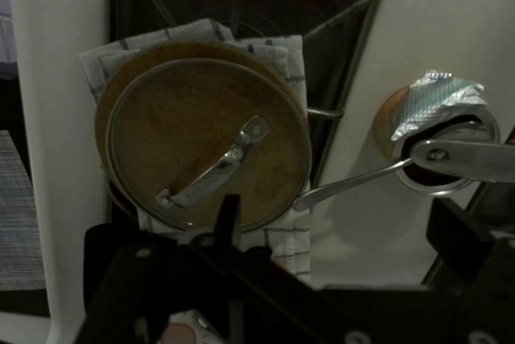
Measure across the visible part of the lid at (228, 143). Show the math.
Actual size: about 16.3 cm
Edges: (107, 144), (308, 143)
Apparent size = sqrt((308 - 107)^2 + (144 - 143)^2) = 201 px
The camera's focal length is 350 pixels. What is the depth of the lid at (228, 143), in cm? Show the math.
Depth = focal length * actual size / apparent size = 350 * 16.3 / 201 = 28.4 cm
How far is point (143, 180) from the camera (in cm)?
30.5
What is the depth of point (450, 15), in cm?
29.5
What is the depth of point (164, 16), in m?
0.299
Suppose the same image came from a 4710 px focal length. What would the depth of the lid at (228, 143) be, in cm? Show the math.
Depth = focal length * actual size / apparent size = 4710 * 16.3 / 201 = 382.0 cm
